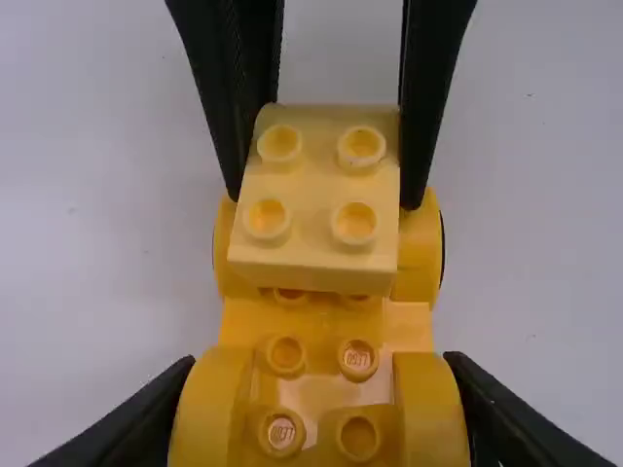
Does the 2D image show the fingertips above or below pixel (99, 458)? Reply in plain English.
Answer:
In the 2D image, the fingertips are above pixel (99, 458).
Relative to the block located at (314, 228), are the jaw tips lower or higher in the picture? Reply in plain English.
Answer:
In the picture, the jaw tips appear lower than the block located at (314, 228).
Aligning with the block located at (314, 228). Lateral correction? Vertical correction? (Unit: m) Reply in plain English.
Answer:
Move 0.001m left and 0.041m up.
